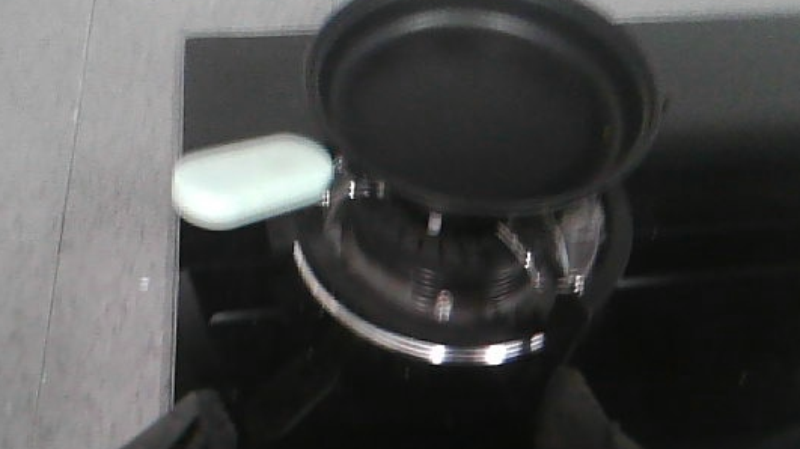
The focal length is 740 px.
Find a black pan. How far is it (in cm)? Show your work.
Pixel: (479, 92)
Opposite edges: (309, 94), (657, 94)
Span in the image = 657 - 309 = 348 px
Real span ≈ 16.0 cm
Depth = focal length × real span / span in the image = 740 × 16.0 / 348 = 34.0 cm
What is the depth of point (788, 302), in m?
0.386
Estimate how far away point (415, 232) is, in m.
0.352
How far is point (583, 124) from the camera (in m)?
0.357
